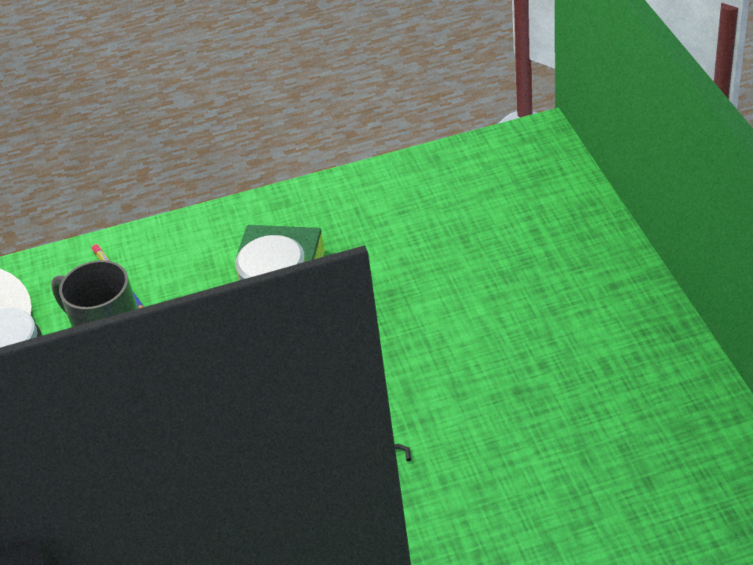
What's the straight distance from pixel 105,542 over to pixel 129,308? (in meters) Tell me briefly.
Best guess: 0.47 m.
What's the straight distance from pixel 15,292 over to pixel 336,191? (in meters) Tell me briefly.
Best guess: 0.40 m.
What's the straight distance from pixel 259,243 over to pixel 171,435? (in meters) Tell me briefly.
Best guess: 0.51 m.
Along the viewing direction, how far away is pixel 105,542? (in meters) Tell me briefly.
1.02 m.
Please tell me the depth of pixel 129,308 as seen from the camera. (in meters) Tell me briefly.
Its depth is about 1.46 m.
Depth to pixel 171,435, please. (in meters) Tell me briefly.
I'd estimate 0.97 m.
Where along the depth axis is pixel 51,534, counting from the camera? (in meters) Tell me briefly.
Roughly 1.00 m.
Given pixel 336,191 and pixel 259,243, return the one closer to the camera. Tell me briefly.
Pixel 259,243 is nearer.
